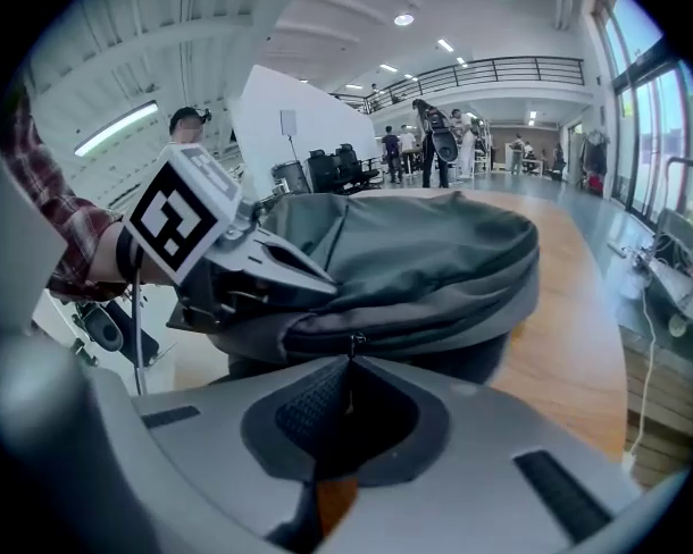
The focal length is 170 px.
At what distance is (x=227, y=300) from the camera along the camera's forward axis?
14.1 cm

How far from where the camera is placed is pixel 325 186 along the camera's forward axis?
10.990 feet

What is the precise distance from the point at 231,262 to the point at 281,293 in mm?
52

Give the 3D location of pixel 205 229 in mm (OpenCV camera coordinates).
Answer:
(-92, -30, 92)

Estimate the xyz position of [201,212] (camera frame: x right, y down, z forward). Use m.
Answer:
(-0.093, -0.041, 0.087)

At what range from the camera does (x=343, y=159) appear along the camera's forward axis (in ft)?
10.634

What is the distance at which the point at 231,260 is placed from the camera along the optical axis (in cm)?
12.5

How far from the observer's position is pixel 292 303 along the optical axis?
0.544 ft

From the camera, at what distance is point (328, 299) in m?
0.182

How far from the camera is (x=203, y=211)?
0.287 ft

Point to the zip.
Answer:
(358, 340)

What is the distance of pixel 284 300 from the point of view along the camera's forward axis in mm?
160
